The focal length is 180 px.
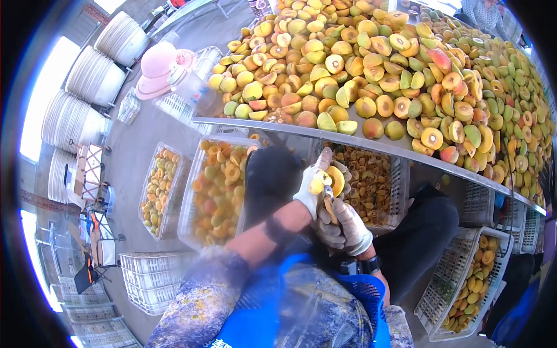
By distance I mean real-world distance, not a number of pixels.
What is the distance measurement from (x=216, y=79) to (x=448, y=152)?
735 millimetres

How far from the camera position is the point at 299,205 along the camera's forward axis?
327mm

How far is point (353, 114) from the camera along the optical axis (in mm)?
481

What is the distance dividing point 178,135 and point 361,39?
141.8cm

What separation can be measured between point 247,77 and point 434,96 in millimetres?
568

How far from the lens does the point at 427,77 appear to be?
30.6 cm

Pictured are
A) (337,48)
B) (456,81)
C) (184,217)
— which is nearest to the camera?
(456,81)

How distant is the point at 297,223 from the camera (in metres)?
0.331

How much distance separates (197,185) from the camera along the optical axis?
736 mm

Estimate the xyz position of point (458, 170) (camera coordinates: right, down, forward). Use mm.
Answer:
(412, -19, 301)

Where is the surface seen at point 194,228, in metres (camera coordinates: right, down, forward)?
(-0.458, 0.235, 0.712)

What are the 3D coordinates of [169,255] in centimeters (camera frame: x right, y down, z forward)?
(-56.4, 35.3, 60.8)

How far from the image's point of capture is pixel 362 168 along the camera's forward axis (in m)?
0.707

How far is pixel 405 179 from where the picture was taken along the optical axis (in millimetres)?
502

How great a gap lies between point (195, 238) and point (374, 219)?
771mm

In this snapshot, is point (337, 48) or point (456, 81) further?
point (337, 48)

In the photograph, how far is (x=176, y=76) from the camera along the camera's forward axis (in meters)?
0.373

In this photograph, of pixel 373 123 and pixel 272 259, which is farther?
pixel 373 123

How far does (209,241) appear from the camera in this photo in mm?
658

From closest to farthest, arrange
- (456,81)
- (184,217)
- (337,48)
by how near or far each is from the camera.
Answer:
(456,81)
(337,48)
(184,217)

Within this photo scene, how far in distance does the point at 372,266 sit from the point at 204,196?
71.1cm

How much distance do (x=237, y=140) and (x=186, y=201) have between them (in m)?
0.375

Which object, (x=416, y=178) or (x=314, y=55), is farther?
(x=416, y=178)
